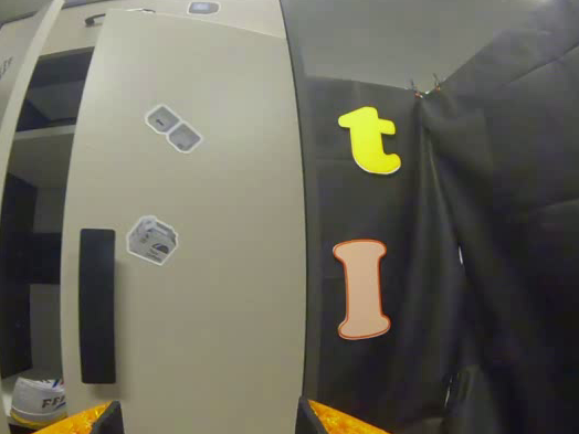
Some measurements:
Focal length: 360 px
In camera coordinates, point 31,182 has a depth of 22 inches.
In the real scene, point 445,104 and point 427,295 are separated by 28 inches, point to point.
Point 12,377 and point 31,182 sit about 17 inches from each other.
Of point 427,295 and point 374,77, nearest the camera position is point 427,295.
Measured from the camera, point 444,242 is 41 inches away.
